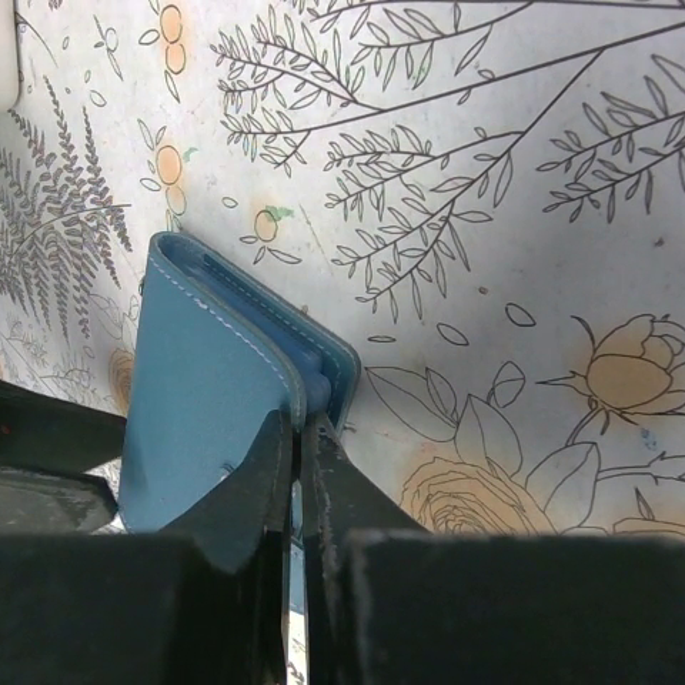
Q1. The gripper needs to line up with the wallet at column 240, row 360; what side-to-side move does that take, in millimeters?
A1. 14mm to the left

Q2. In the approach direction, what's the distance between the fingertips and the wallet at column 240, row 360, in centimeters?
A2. 1.4cm

